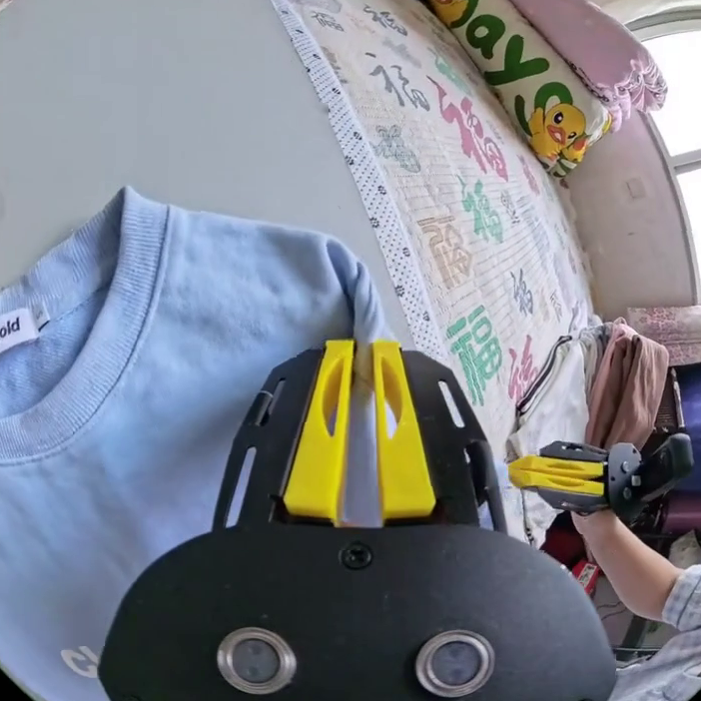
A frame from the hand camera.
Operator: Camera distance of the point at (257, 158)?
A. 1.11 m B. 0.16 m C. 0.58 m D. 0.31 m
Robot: B. 0.16 m
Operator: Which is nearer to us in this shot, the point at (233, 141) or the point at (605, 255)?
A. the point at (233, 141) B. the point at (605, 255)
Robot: A. the point at (233, 141)
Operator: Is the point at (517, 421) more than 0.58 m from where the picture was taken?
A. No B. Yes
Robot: A. No
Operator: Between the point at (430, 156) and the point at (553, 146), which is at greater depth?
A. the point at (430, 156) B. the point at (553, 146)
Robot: B. the point at (553, 146)
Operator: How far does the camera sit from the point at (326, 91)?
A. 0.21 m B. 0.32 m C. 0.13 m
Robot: A. 0.21 m
